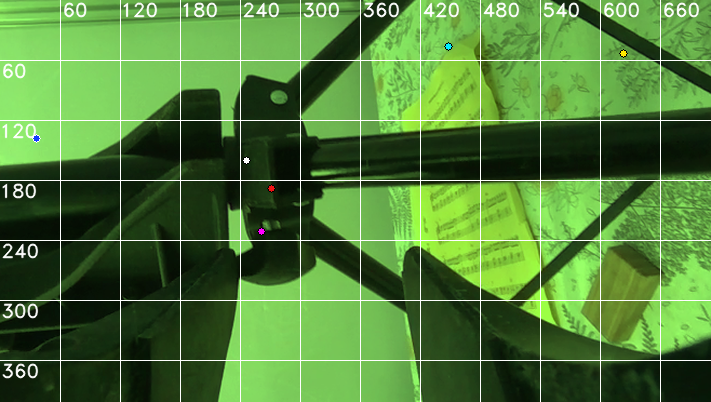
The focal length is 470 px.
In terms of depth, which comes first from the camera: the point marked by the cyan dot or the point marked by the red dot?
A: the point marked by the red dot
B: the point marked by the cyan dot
A: the point marked by the red dot
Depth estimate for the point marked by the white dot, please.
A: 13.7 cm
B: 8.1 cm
A: 13.7 cm
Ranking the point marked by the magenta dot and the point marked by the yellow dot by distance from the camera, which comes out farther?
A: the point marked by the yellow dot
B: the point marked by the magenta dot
A: the point marked by the yellow dot
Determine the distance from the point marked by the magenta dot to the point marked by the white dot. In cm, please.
2.2 cm
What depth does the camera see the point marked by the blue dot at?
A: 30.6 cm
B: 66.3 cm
B: 66.3 cm
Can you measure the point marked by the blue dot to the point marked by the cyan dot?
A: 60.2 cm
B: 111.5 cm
A: 60.2 cm
